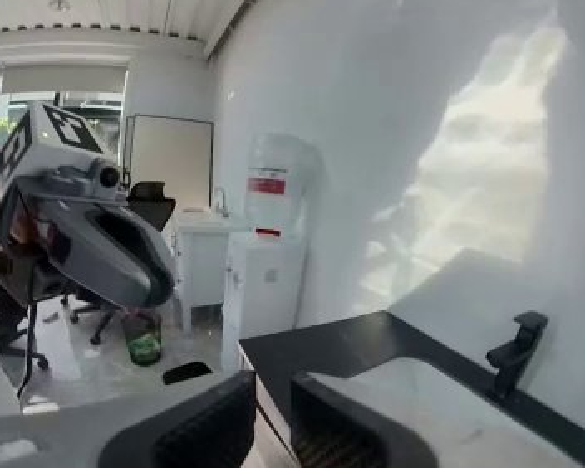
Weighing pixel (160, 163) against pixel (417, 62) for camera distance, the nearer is pixel (417, 62).
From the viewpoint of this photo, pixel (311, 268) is 1.12m away.
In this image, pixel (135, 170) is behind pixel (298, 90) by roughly 1.26m.
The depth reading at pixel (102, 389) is 0.96m.
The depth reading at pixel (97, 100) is 2.66m.
